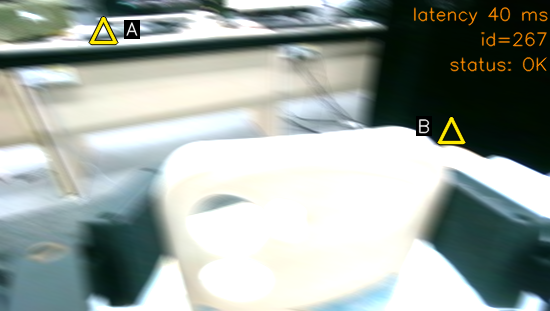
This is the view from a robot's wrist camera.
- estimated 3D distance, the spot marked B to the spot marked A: 1.79 meters
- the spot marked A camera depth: 1.48 meters
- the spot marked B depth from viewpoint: 1.24 meters
